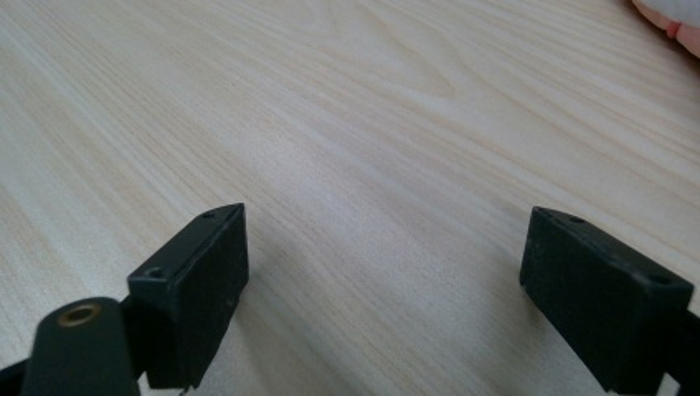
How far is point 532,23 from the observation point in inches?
6.29

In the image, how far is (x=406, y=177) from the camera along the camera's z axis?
12.0 cm

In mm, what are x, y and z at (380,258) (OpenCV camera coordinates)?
(9, 18, 106)

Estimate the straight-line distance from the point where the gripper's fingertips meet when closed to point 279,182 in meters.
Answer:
0.035

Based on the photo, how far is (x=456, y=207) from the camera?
0.376 ft

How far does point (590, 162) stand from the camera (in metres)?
0.123

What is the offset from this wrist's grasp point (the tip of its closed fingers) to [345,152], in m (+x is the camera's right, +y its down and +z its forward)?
(-0.010, -0.022, 0.012)

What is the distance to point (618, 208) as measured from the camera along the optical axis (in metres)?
0.115

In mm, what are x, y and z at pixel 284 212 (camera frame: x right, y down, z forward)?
(-20, 5, 114)

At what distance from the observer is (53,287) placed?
0.102 metres

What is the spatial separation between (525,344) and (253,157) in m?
0.100

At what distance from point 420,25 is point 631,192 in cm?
10.5

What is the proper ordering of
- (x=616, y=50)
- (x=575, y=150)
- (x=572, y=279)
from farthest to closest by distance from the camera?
(x=616, y=50), (x=575, y=150), (x=572, y=279)

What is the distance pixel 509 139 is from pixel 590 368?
0.081 metres

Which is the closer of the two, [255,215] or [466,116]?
[255,215]

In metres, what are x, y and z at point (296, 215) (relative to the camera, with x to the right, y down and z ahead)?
(-0.017, 0.006, 0.113)

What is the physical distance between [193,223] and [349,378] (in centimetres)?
5.4

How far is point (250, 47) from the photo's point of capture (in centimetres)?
15.2

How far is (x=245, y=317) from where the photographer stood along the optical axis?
0.322 ft

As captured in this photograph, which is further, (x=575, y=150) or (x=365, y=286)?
(x=575, y=150)

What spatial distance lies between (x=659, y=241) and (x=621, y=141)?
0.039 m

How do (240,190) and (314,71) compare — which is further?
(314,71)

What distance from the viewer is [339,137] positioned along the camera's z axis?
0.420 ft

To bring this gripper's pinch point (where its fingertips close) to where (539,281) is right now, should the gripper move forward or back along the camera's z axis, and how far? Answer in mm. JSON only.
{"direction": "back", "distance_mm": 29}

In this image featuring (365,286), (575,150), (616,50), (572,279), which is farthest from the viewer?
(616,50)

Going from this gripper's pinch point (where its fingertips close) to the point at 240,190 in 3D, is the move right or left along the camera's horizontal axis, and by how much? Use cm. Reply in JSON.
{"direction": "left", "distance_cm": 4.5}

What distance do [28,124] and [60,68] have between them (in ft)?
0.097
